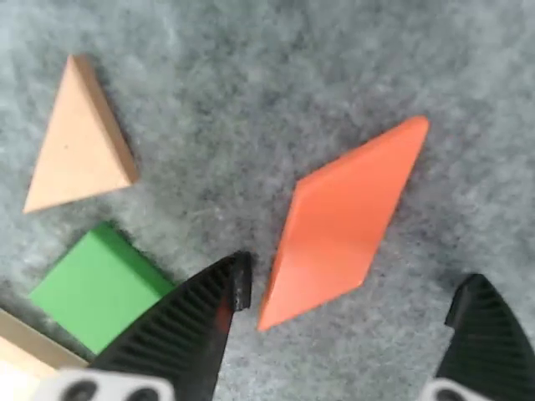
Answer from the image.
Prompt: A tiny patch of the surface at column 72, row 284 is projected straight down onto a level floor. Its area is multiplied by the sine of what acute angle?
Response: 89 degrees

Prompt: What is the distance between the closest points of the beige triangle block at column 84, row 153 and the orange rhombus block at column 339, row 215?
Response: 4.2 cm

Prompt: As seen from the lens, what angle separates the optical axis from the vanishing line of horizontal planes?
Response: 66 degrees

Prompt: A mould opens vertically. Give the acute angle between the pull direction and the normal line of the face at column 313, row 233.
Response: 4 degrees

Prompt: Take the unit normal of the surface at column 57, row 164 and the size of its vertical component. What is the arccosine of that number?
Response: 1 degree

